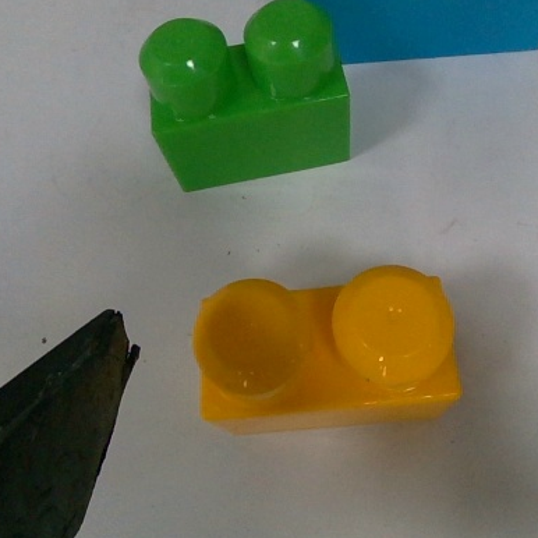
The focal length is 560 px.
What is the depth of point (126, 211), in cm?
20.4
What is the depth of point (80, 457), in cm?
8.4
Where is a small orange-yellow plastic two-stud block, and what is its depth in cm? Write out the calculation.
Pixel: (360, 353)
Edge pixels: (198, 362), (453, 337)
Apparent span = sqrt((453 - 198)**2 + (362 - 337)**2) = 256 px
True span ~ 5.5 cm
Distance from the camera = focal length * true span / apparent span = 560 * 5.5 / 256 = 12.0 cm
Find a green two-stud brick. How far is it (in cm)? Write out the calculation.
Pixel: (258, 109)
Edge pixels: (151, 111), (343, 74)
Apparent span = sqrt((343 - 151)**2 + (111 - 74)**2) = 196 px
True span ~ 6.0 cm
Distance from the camera = focal length * true span / apparent span = 560 * 6.0 / 196 = 17.1 cm
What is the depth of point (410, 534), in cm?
15.0
